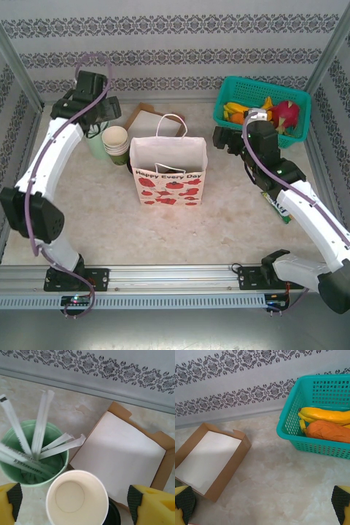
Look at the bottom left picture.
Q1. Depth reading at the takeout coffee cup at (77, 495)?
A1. 30.2 centimeters

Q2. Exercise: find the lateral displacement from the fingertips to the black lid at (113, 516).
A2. 8.5 centimeters to the right

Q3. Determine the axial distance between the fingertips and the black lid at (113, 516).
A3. 13.8 centimeters

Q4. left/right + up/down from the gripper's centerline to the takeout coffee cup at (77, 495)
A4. 0.6 centimeters to the right and 16.9 centimeters down

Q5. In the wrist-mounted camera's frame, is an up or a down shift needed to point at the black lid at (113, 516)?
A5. down

